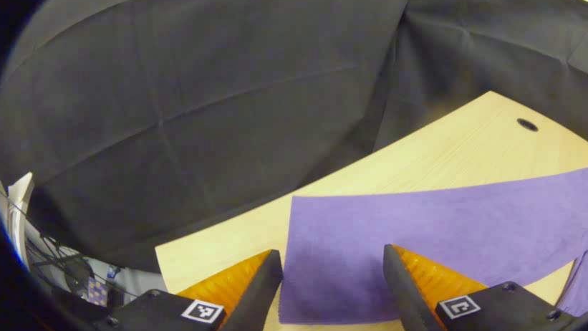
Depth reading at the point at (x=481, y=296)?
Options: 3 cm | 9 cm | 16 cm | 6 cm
6 cm
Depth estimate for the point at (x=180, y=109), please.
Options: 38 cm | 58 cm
58 cm
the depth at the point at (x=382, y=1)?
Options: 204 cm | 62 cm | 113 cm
62 cm
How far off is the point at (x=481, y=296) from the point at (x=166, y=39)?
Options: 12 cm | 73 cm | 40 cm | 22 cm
73 cm
